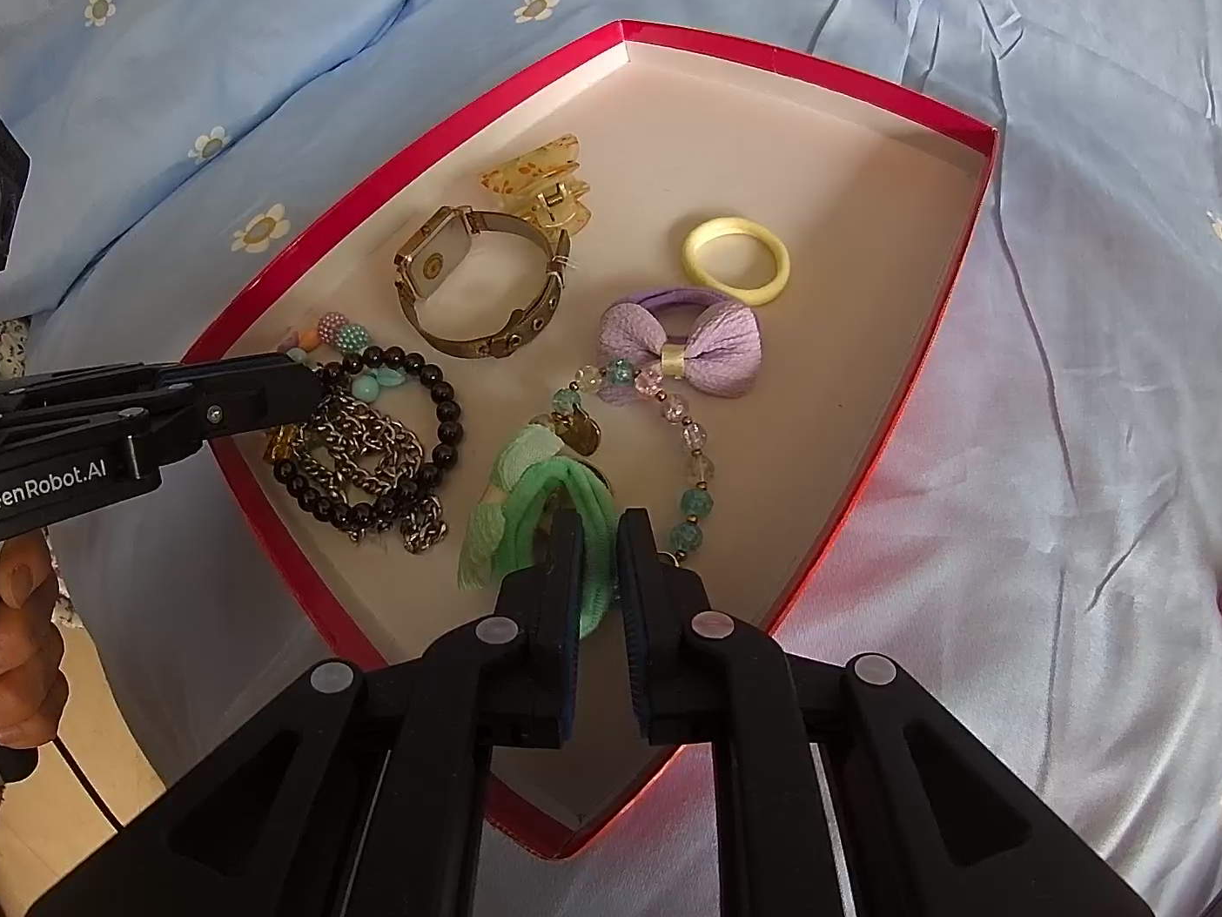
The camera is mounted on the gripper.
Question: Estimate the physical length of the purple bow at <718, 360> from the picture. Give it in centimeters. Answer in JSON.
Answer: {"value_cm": 4.7}

